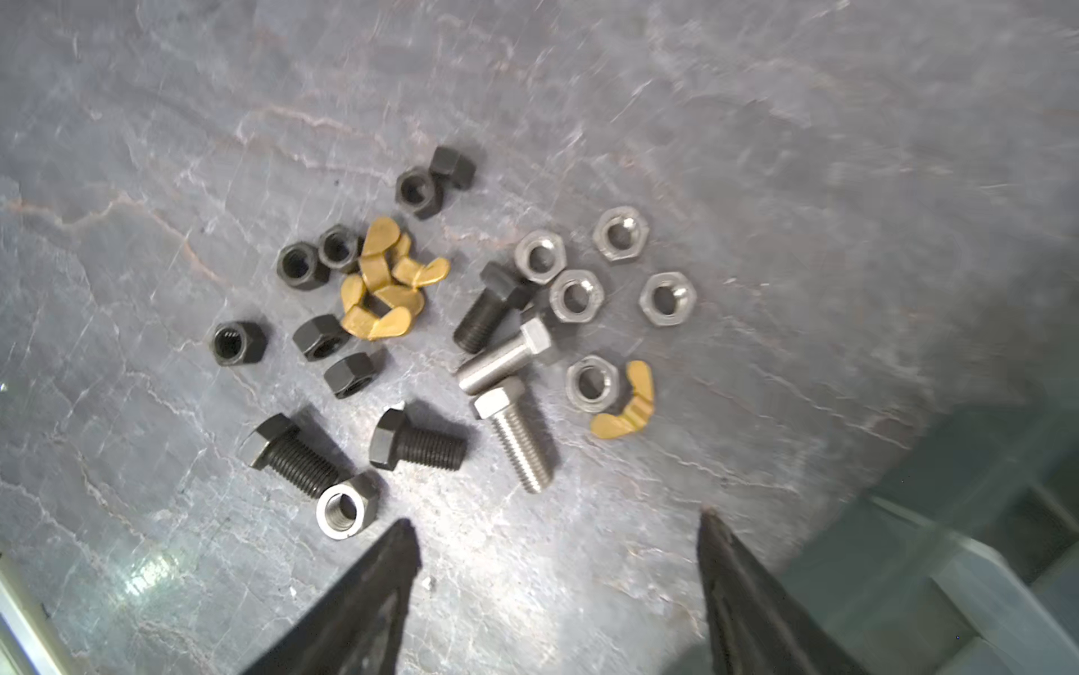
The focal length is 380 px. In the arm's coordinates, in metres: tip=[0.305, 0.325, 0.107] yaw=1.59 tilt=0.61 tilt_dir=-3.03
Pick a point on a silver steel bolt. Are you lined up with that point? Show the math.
Silver steel bolt: at (496, 404)
Where the gripper would land if lowered straight down: (570, 468)
Error right in the picture ≈ -0.032 m
Error up in the picture ≈ 0.030 m
Picture right, in the arm's axes = (cos(yaw), sin(yaw)) = (cos(1.59), sin(1.59)) = (-0.019, 1.000)
Picture up, in the arm's axes = (-sin(yaw), cos(yaw)) = (-1.000, -0.019)
Move = error right × picture right + error up × picture up = -0.032 × (-0.019, 1.000) + 0.030 × (-1.000, -0.019) = (-0.029, -0.033) m
New position = tip + move = (0.305, 0.325) + (-0.029, -0.033) = (0.276, 0.292) m
Length of the move = √((-0.029)² + (-0.033)²) = 0.044 m
Lined up (within 0.02 m)? 0.044 ≥ 0.02, so no
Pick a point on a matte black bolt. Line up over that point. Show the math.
Matte black bolt: at (507, 293)
Where the gripper would land if lowered straight down: (570, 468)
Error right in the picture ≈ -0.028 m
Error up in the picture ≈ 0.076 m
Picture right, in the arm's axes = (cos(yaw), sin(yaw)) = (cos(1.59), sin(1.59)) = (-0.019, 1.000)
Picture up, in the arm's axes = (-sin(yaw), cos(yaw)) = (-1.000, -0.019)
Move = error right × picture right + error up × picture up = -0.028 × (-0.019, 1.000) + 0.076 × (-1.000, -0.019) = (-0.075, -0.029) m
New position = tip + move = (0.305, 0.325) + (-0.075, -0.029) = (0.230, 0.296) m
Length of the move = √((-0.075)² + (-0.029)²) = 0.080 m
Already lined up (within 0.02 m)? 0.080 ≥ 0.02, so no
